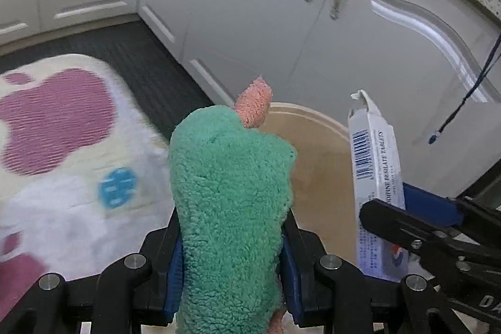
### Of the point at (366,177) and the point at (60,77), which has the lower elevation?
The point at (60,77)

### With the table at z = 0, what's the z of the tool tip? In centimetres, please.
7.6 cm

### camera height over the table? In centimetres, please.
19.5 cm

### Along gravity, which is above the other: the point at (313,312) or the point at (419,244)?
The point at (313,312)

